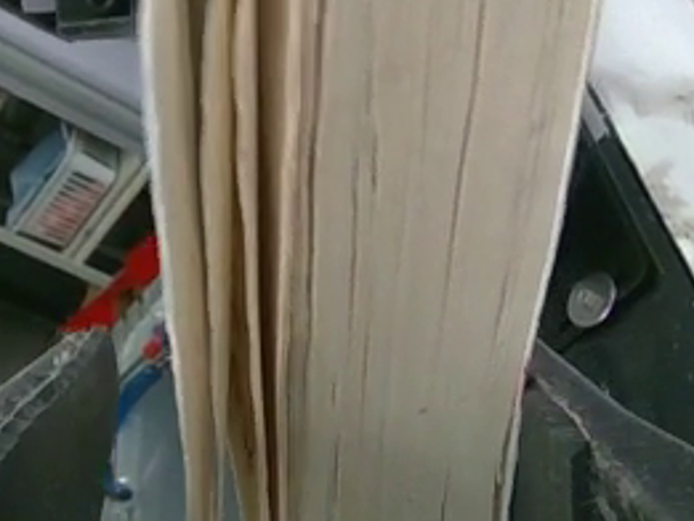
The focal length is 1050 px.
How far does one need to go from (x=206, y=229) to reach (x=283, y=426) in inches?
0.93

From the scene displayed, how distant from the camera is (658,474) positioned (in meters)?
0.090

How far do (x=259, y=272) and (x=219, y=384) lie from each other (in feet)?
0.045

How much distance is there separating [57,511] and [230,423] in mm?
23

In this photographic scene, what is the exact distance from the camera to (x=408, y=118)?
93 millimetres

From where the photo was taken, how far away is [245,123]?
92 millimetres

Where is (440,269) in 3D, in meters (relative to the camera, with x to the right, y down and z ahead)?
(0.009, 0.001, 0.102)

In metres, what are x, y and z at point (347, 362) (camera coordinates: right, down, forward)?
(0.000, 0.010, 0.106)

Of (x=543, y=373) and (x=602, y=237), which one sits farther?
(x=602, y=237)

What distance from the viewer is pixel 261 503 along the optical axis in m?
0.116

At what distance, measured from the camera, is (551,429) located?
0.105 metres

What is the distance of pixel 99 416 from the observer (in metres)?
0.139

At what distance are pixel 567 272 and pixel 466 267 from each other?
0.459 m

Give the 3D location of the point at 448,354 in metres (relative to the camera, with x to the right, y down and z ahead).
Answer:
(0.010, 0.010, 0.107)

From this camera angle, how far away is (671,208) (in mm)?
515

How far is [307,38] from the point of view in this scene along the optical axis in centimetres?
8.8

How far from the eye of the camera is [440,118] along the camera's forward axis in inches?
3.67

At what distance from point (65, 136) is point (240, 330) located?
2.530 metres

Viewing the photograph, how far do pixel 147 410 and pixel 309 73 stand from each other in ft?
2.743
